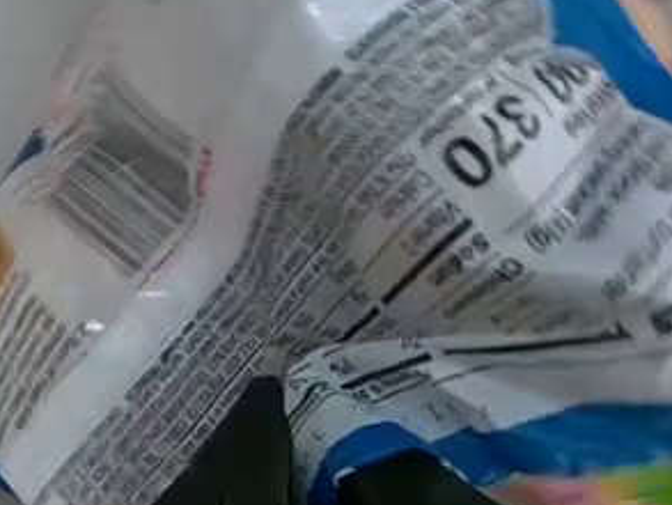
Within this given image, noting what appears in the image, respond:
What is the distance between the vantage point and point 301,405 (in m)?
0.091

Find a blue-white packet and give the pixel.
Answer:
(372, 205)

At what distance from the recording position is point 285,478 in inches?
2.93

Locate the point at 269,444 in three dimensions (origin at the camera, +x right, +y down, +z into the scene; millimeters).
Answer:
(-7, 21, 81)

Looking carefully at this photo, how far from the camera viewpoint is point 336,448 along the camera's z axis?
0.083 meters

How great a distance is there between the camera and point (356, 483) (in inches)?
2.97

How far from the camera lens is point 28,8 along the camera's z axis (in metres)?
0.159

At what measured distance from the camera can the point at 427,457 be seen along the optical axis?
7.9 centimetres

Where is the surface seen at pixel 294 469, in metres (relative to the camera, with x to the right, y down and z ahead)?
(-0.005, 0.024, 0.082)

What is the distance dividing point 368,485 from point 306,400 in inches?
0.89

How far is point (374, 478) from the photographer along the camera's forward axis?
7.5cm

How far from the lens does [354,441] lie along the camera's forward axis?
3.24 inches
